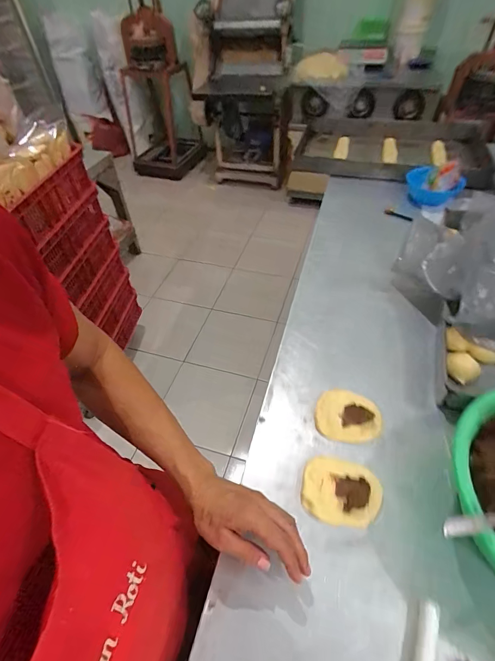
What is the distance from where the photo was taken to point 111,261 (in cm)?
152.3

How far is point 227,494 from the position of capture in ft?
1.446

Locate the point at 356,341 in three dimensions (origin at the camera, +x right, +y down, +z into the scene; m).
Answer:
(0.235, 0.024, 0.740)

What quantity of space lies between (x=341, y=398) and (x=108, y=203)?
220.1 cm

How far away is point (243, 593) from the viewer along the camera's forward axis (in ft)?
1.483

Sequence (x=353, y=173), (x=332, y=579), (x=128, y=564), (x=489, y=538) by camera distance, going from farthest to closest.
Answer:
1. (x=353, y=173)
2. (x=332, y=579)
3. (x=489, y=538)
4. (x=128, y=564)

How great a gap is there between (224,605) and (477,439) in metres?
0.412

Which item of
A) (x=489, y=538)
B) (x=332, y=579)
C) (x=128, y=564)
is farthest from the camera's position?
(x=332, y=579)

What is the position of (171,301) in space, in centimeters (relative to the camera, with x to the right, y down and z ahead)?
(-48.9, -18.6, 218.8)

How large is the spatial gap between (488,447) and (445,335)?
27.3 centimetres

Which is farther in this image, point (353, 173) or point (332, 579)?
point (353, 173)

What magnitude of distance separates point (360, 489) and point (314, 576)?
0.134m

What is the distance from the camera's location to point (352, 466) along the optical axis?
21.50 inches

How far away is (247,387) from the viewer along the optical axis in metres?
1.692

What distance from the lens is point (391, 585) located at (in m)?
0.445

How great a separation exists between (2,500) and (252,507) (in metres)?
0.302

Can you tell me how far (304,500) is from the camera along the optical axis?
1.704 feet

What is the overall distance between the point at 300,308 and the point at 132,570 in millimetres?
654

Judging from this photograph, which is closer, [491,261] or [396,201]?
[491,261]

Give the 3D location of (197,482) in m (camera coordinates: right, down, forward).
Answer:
(-0.065, 0.198, 0.444)

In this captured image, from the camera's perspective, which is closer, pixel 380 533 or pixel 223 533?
pixel 223 533

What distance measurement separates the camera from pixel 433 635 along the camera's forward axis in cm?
40.8

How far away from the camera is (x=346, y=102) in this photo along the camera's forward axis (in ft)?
7.754
